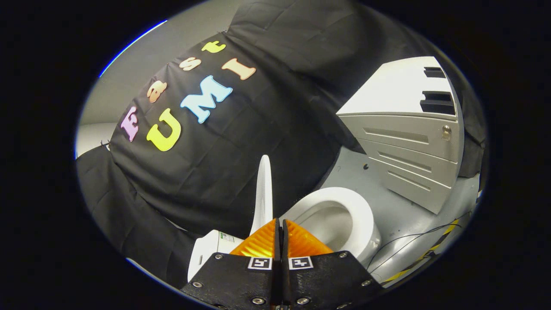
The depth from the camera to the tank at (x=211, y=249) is 360 mm.
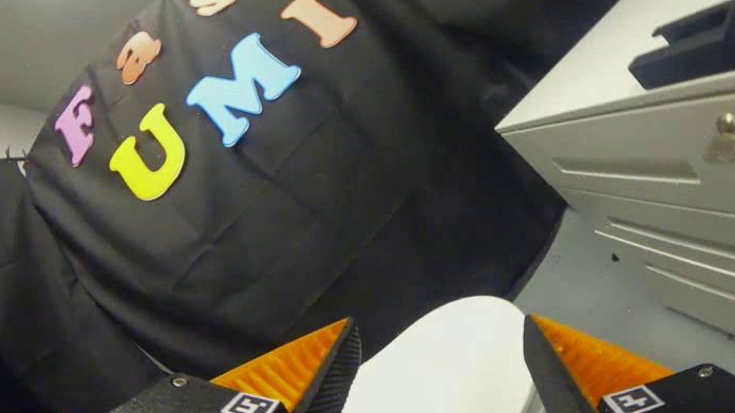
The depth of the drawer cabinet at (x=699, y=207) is 192 mm.
